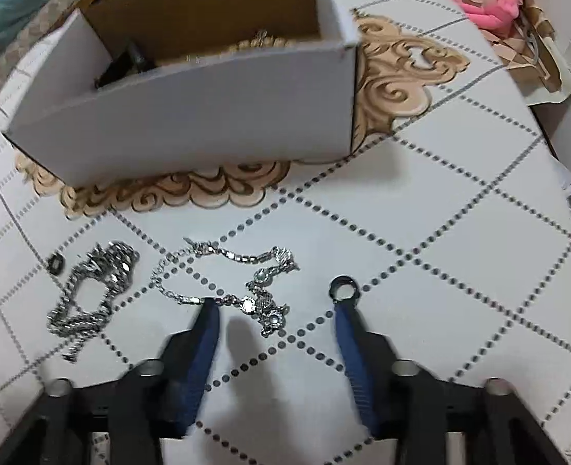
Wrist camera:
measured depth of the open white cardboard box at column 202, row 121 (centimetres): 13.2
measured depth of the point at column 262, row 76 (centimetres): 10.8
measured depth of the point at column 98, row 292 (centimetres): 15.1
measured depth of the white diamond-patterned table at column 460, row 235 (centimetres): 13.7
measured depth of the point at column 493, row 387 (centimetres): 6.5
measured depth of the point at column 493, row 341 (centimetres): 11.7
